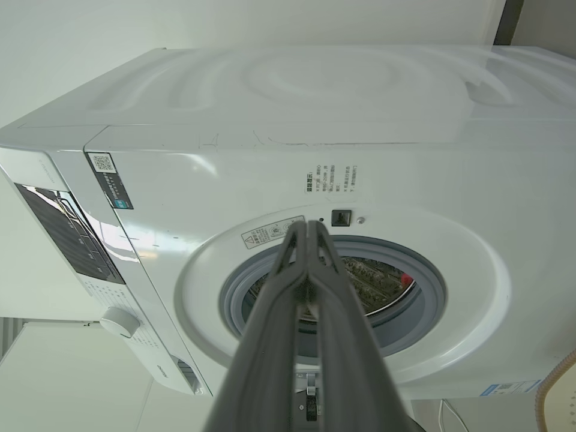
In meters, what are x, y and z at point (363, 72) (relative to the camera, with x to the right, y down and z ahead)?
(0.121, -0.229, 0.464)

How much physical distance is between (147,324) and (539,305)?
0.588m

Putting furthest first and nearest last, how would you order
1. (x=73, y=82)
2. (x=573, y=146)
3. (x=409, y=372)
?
1. (x=73, y=82)
2. (x=409, y=372)
3. (x=573, y=146)

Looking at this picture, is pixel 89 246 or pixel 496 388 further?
pixel 496 388

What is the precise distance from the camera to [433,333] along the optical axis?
49.2cm

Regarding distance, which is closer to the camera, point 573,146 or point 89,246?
point 573,146

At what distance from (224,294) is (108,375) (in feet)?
3.869

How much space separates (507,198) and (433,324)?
0.267m

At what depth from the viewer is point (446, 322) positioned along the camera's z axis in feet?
1.547

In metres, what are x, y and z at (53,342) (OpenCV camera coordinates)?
(-1.091, 0.589, 1.403)

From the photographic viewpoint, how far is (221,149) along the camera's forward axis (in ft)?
0.893

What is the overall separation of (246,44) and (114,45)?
0.329 meters

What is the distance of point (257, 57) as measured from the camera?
1.854ft

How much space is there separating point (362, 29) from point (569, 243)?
0.651 metres

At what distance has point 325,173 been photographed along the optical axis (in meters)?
0.280

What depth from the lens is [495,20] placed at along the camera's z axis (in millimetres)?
676

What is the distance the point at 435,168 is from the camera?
27.1 centimetres

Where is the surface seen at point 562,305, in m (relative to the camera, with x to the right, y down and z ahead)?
(0.402, 0.132, 0.402)

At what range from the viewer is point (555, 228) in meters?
0.310

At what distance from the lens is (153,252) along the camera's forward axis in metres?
0.365

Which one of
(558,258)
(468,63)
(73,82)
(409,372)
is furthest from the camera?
(73,82)

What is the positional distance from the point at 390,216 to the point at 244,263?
19.5cm

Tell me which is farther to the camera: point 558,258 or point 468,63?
point 468,63
